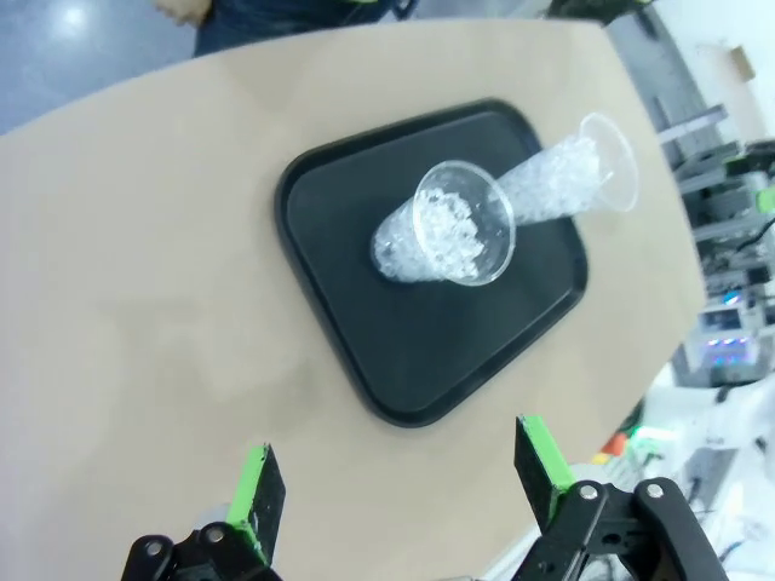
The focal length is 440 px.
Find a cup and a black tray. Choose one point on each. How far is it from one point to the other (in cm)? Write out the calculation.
Cup: at (453, 233), depth ≈ 34.0 cm
Black tray: at (420, 345), depth ≈ 42.0 cm
Difference across the image ≈ 9.7 cm
Depth difference = 42.0 − 34.0 = 8.0 cm
Distance = √(difference across the image² + depth difference²) = √(9.7² + 8.0²) = 12.6 cm
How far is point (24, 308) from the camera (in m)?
0.254
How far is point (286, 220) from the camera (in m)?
0.359
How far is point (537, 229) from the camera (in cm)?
51.0
